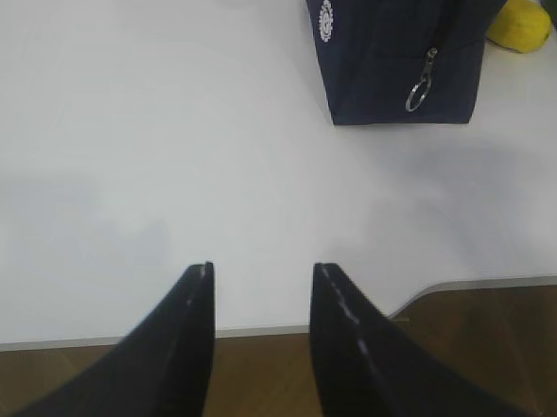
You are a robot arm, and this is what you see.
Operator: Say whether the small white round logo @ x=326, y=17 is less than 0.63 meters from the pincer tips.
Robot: Yep
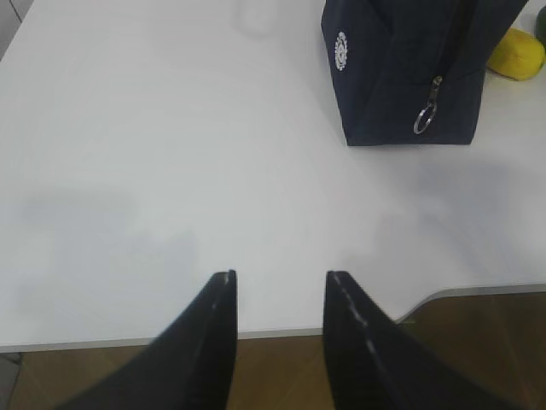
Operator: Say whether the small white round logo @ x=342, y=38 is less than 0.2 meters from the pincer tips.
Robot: Nope
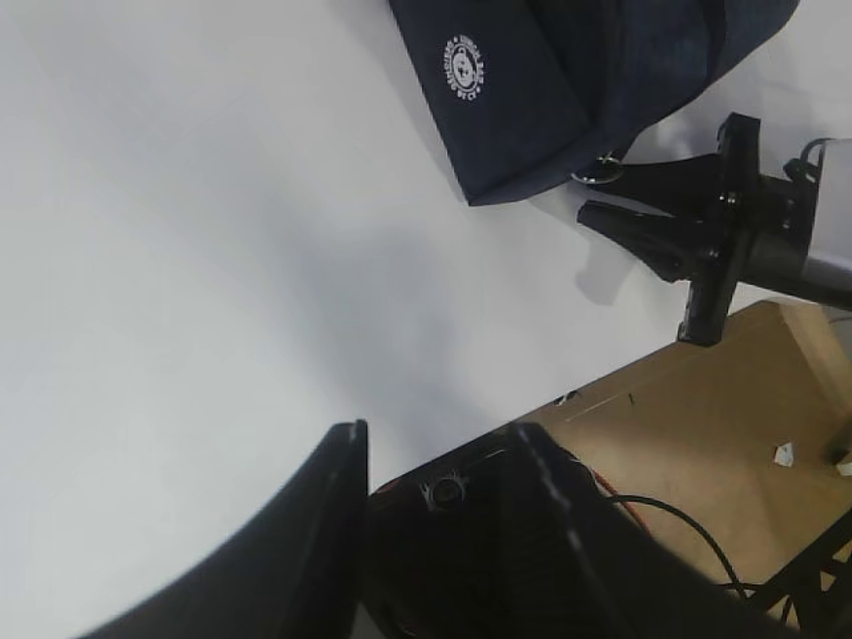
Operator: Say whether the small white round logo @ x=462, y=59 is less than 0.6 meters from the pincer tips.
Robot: Yep
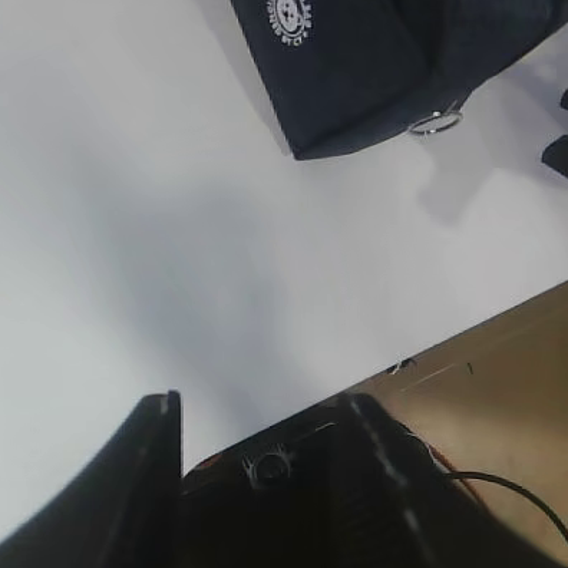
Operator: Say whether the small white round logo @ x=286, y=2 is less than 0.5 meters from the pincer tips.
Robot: Yep
